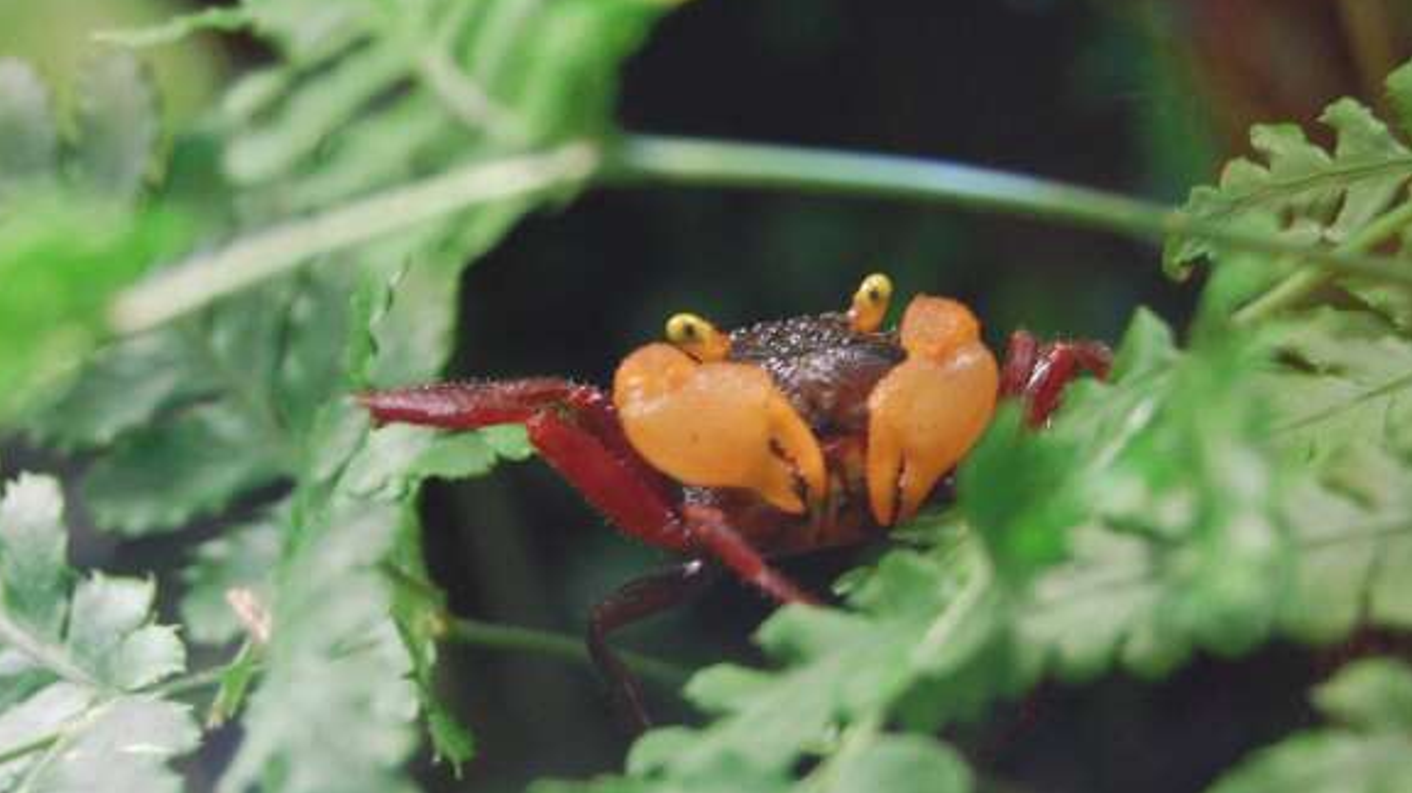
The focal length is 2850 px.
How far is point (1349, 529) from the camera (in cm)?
14.2
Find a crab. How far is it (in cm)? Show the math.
Position in the image: (762, 436)
Opposite edges: (380, 422), (1107, 363)
Span in the image = √((1107 - 380)² + (422 - 363)²) = 729 px
Physical span ≈ 4.7 cm
Depth = focal length · physical span / span in the image = 2850 · 4.7 / 729 = 18.4 cm
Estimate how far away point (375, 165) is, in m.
0.130
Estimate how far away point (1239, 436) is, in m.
0.129
